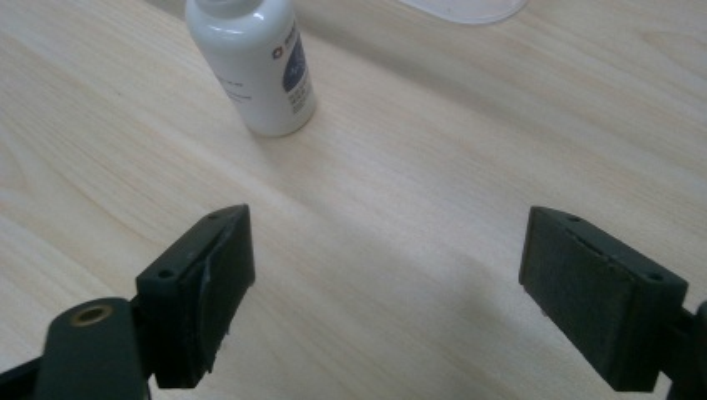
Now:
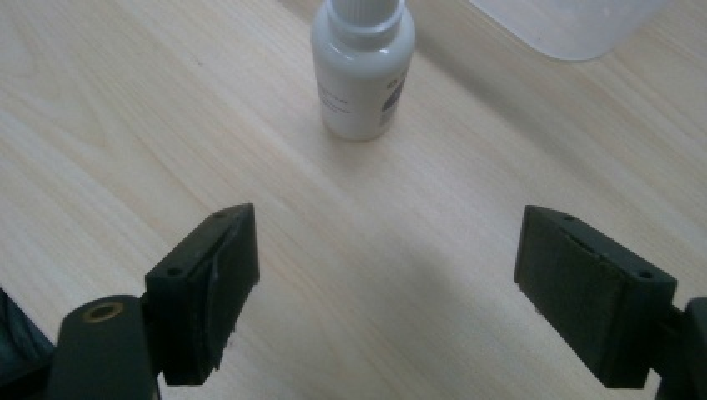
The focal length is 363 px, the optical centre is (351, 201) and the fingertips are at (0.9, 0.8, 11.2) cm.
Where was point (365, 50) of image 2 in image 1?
[236, 17]
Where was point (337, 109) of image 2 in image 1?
[239, 97]
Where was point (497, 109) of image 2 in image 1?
[419, 81]
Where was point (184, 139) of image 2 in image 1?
[106, 166]
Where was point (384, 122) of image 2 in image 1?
[298, 108]
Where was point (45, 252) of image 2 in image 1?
out of view
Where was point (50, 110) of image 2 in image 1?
out of view
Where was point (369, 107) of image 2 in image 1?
[268, 87]
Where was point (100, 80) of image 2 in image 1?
[20, 126]
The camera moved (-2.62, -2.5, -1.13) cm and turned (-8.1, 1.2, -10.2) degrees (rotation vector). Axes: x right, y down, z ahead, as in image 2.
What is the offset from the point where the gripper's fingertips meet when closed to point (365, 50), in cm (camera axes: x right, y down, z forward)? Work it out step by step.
In image 1: (236, 17)
Lens distortion: small
With the camera's turn undone = (236, 17) rotated by (8.1, -1.2, 10.2) degrees = (259, -75)
Disparity in y = -75 − 50 = -125 px
Pixels from centre = -75 − 201 = -276 px
Depth = (focal length × move down − pixels from centre × move ahead) ÷ disparity = (363 × (-2.5) − (-276) × (-1.13)) ÷ (-125) = (-907.5 − 311.88) ÷ (-125) = -1219.38 ÷ (-125) = 9.8 cm
Right of the camera = (x − centre x) × depth ÷ focal length = (365 − 351) × 9.8 ÷ 363 = 0.4 cm
Down from the camera = (y − centre y) × depth ÷ focal length = (50 − 201) × 9.8 ÷ 363 = -4.1 cm
From the fingertips = (right, down, depth) − fingertips = (0.4, -4.1, 9.8) − (0.9, 0.8, 11.2) = (-0.5, -4.9, -1.4) cm
Between the fingers? no
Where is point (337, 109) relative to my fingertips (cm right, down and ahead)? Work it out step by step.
In image 1: (239, 97)
Lens distortion: small
With the camera's turn undone = (239, 97) rotated by (8.1, -1.2, 10.2) degrees = (250, 18)
Disparity in y = 18 − 109 = -91 px
Pixels from centre = 18 − 201 = -183 px
Depth = (focal length × move down − pixels from centre × move ahead) ÷ disparity = (363 × (-2.5) − (-183) × (-1.13)) ÷ (-91) = (-907.5 − 206.79) ÷ (-91) = -1114.29 ÷ (-91) = 12.2 cm
Right of the camera = (x − centre x) × depth ÷ focal length = (337 − 351) × 12.2 ÷ 363 = -0.5 cm
Down from the camera = (y − centre y) × depth ÷ focal length = (109 − 201) × 12.2 ÷ 363 = -3.1 cm
From the fingertips = (right, down, depth) − fingertips = (-0.5, -3.1, 12.2) − (0.9, 0.8, 11.2) = (-1.4, -3.9, 1.0) cm
Between the fingers? no
